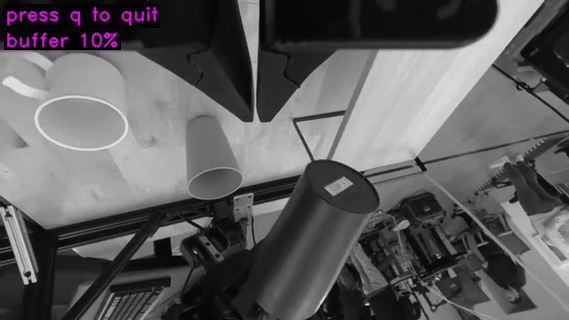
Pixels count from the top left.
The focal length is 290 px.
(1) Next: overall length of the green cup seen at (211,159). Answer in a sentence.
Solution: The actual length of the green cup seen at (211,159) is close to 13.7 centimetres.
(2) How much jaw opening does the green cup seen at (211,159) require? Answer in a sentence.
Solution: Width-wise, the green cup seen at (211,159) comes in at 7.2 centimetres.
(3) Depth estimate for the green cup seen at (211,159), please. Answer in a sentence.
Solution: The depth at the green cup seen at (211,159) is 42.1 centimetres.
